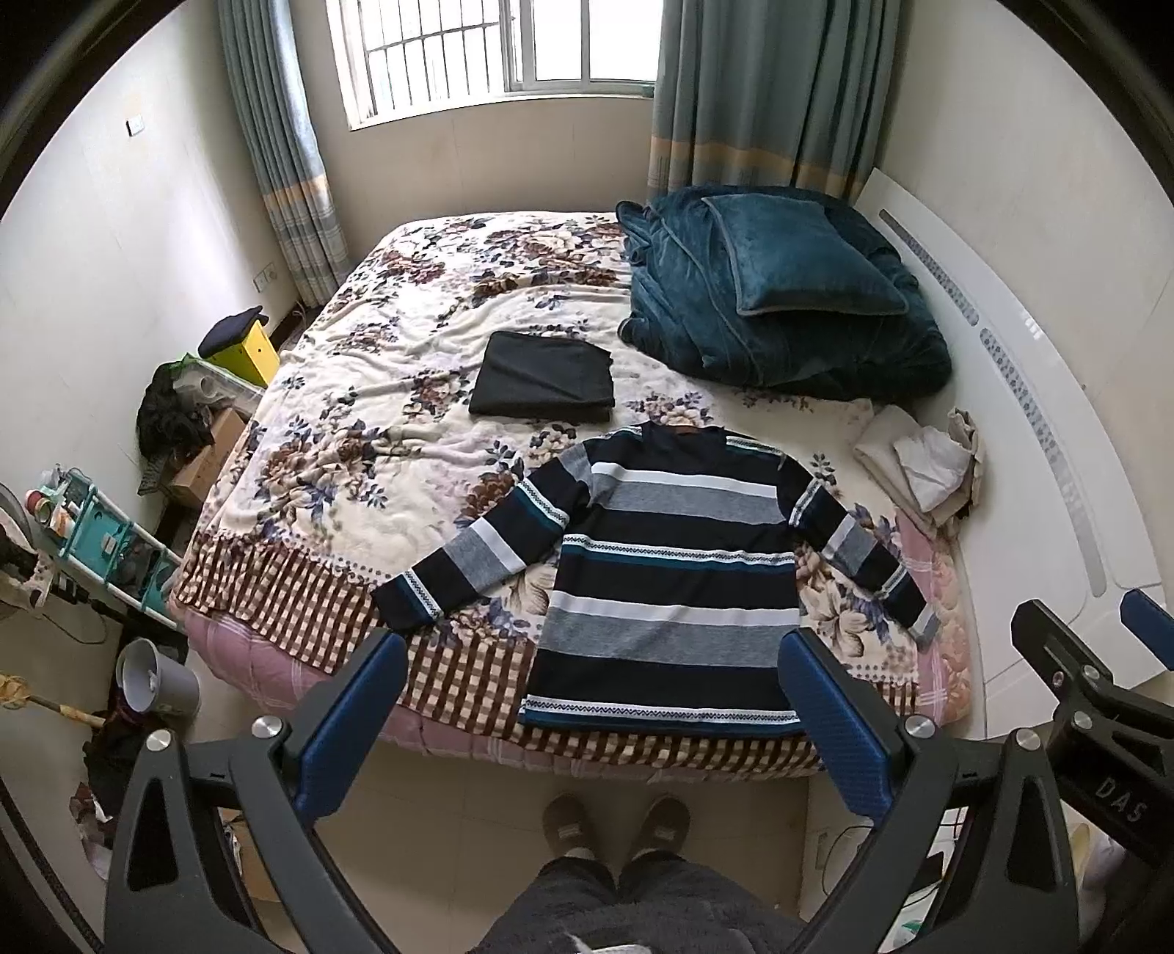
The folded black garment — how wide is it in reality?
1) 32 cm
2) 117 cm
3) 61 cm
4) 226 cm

1

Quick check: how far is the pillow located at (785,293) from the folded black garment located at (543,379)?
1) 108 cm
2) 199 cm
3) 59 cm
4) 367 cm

3

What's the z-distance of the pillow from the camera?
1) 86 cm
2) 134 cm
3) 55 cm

1

